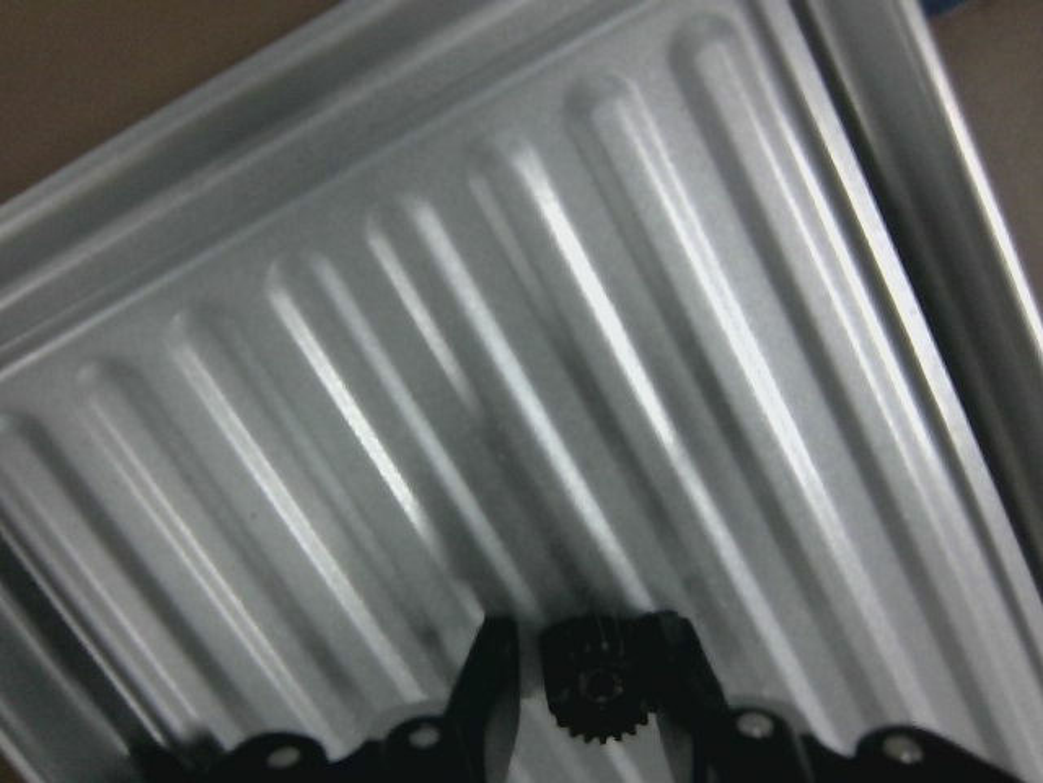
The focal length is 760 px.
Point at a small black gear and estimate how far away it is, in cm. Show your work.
Location: (592, 672)
Endpoints: (580, 619), (607, 739)
Apparent size = √((607 - 580)² + (739 - 619)²) = 123 px
Physical size ≈ 2.3 cm
Distance = focal length · physical size / apparent size = 760 · 2.3 / 123 = 14.2 cm
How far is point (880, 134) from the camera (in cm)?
13.3
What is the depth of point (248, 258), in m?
0.133
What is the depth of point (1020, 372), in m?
0.140
